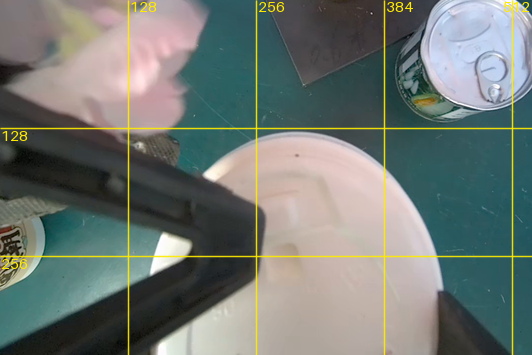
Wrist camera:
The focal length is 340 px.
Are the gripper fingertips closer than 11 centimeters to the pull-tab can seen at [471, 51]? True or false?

False.

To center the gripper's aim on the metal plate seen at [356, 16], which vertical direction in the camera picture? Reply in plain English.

Up in the wrist-cam view.

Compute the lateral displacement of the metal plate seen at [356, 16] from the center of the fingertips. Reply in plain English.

Roughly 5.9 centimeters to the right for the metal plate seen at [356, 16].

